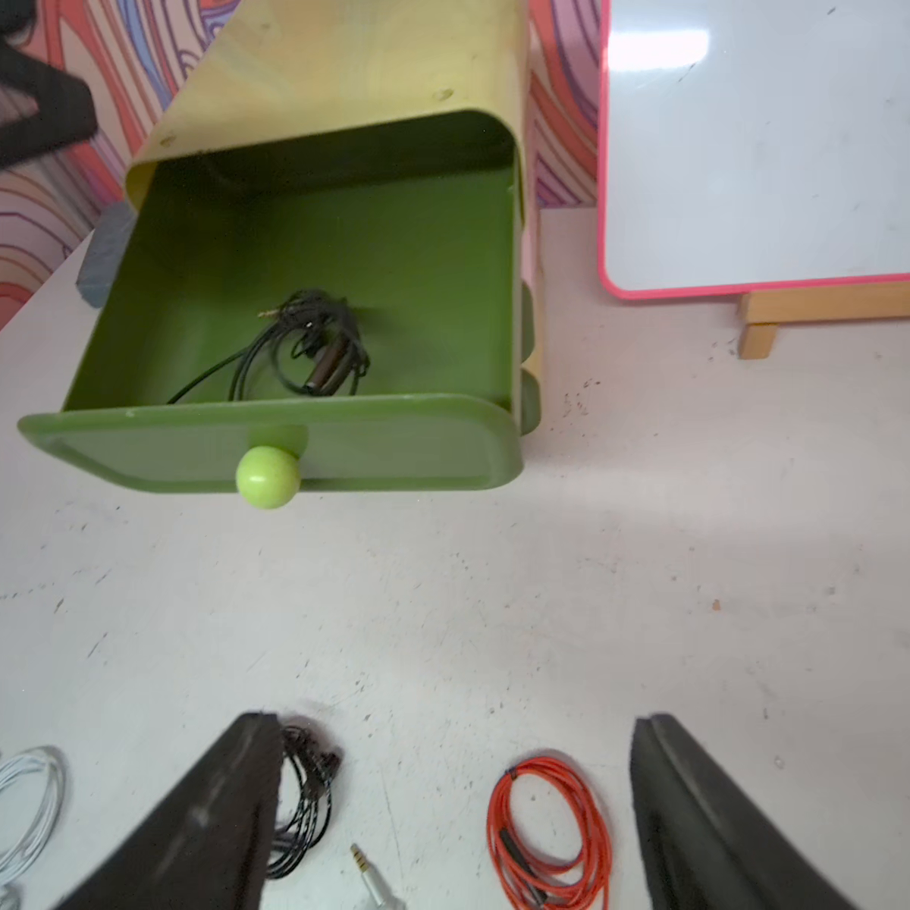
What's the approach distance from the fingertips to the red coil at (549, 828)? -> 0.094 meters
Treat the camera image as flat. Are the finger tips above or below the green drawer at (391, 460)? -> Below
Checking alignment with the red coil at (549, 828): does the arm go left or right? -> Right
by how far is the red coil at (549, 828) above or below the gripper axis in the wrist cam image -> Down: 0.193 meters
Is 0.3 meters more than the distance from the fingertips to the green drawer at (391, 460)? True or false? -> True
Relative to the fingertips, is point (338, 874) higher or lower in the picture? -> Lower
